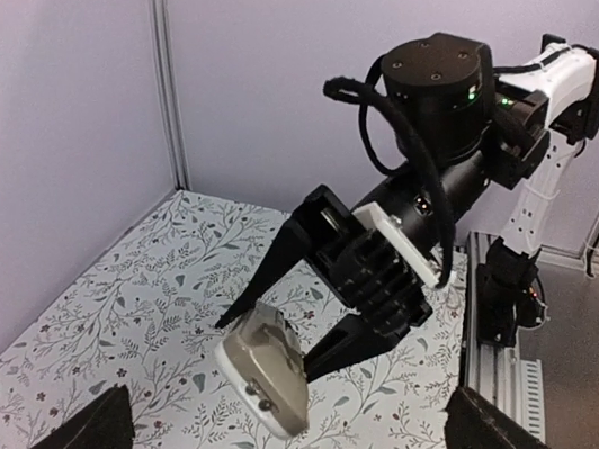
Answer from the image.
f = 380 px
The spot at pixel [477, 142] appears at a camera distance of 217 millimetres.
Judging by eye, the spot at pixel [568, 215] is 695 millimetres from the camera.
From the lens, the spot at pixel [185, 25] is about 752 millimetres away.
Judging by eye, the spot at pixel [14, 396] is 445 millimetres from the camera.
